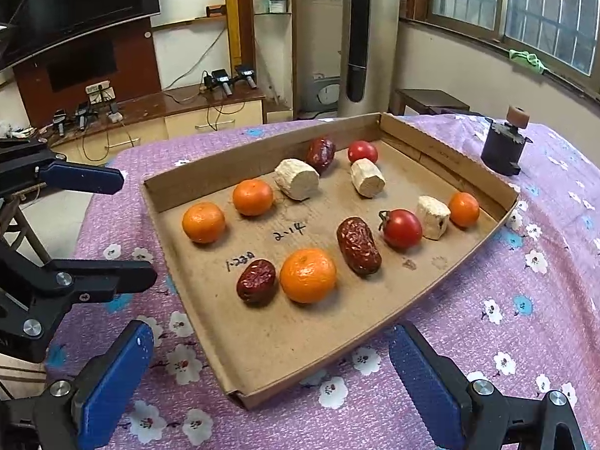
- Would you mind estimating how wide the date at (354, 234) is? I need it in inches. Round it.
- The date at (354, 234): about 1 in.
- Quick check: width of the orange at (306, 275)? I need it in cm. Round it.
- The orange at (306, 275): about 4 cm.
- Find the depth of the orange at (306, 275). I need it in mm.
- I'd estimate 184 mm.
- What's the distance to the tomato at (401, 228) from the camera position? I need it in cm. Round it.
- 22 cm or so.
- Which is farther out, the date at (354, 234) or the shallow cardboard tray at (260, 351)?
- The farther one is the date.
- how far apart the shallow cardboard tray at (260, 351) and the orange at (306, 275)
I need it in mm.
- Around 55 mm.
